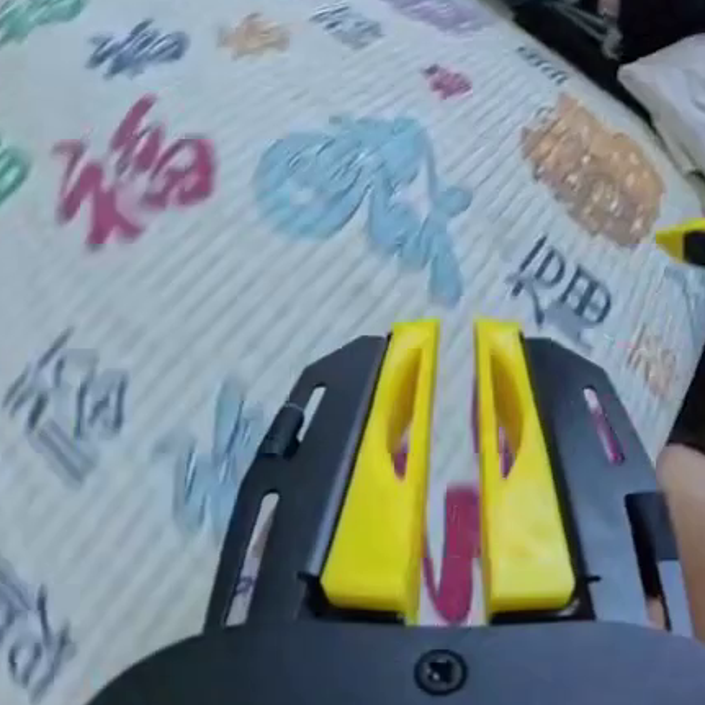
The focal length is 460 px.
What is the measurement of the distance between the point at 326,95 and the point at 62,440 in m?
0.33

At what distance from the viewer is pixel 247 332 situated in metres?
0.29

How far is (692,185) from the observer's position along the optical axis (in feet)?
1.49

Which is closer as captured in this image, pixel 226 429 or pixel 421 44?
pixel 226 429

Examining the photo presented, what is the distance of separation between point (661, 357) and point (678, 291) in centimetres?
8.9

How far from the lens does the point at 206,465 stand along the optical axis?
10.26 inches

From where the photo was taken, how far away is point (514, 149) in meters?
0.39

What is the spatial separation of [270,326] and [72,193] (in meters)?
0.18

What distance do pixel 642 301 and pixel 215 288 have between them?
0.36m

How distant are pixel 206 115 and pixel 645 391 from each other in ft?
1.40

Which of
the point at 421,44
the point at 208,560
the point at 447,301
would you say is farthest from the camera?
the point at 421,44

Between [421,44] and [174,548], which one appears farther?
[421,44]

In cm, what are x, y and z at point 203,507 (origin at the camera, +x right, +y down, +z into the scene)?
(-8.7, 8.8, 25.4)

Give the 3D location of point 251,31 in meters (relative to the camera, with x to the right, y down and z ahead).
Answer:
(-0.110, -0.295, 0.369)

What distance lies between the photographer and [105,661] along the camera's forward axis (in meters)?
0.22

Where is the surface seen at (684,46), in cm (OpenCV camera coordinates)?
(48.7, -47.0, 47.2)

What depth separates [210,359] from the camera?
0.28m

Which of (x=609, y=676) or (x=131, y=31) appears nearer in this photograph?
(x=609, y=676)

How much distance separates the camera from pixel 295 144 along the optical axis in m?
0.34

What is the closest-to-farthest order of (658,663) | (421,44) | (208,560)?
(658,663) → (208,560) → (421,44)

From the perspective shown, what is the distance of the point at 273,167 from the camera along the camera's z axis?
32.8 cm

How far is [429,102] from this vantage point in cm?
38.5

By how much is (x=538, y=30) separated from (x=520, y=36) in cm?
4.3
